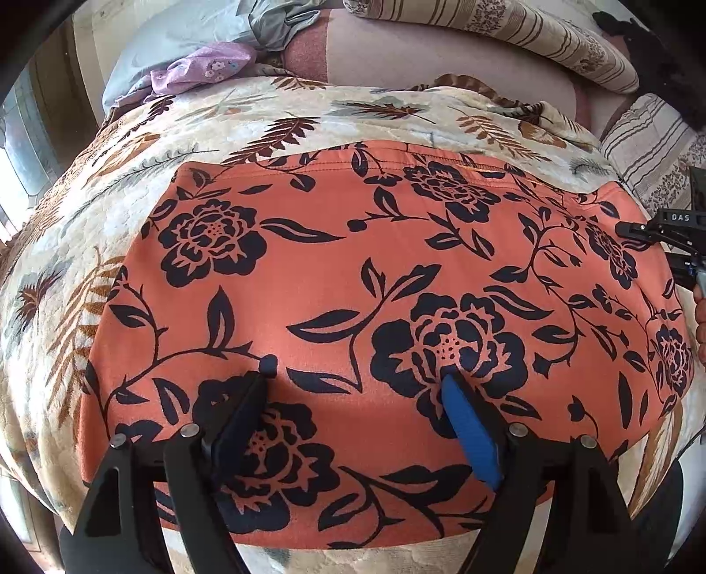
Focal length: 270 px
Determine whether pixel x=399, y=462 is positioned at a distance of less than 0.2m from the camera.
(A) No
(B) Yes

(B) Yes

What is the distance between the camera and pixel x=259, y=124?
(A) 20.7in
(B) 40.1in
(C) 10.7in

(C) 10.7in

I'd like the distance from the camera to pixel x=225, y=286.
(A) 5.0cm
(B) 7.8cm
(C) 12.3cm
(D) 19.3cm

(C) 12.3cm

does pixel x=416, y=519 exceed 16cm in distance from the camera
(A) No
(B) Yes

(A) No

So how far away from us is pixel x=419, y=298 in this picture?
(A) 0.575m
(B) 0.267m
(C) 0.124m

(C) 0.124m

